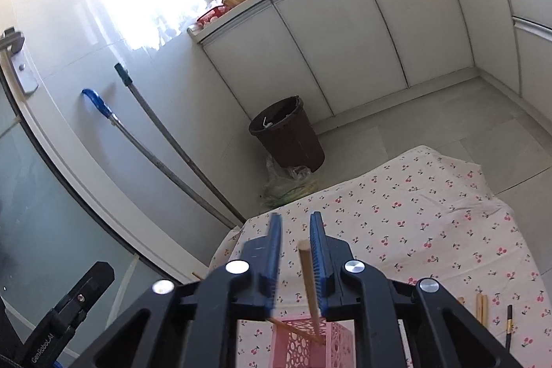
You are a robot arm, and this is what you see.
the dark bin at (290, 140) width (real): 21.2 centimetres
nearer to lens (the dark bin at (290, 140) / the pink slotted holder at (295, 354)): the pink slotted holder
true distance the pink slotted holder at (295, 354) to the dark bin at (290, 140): 79.7 centimetres
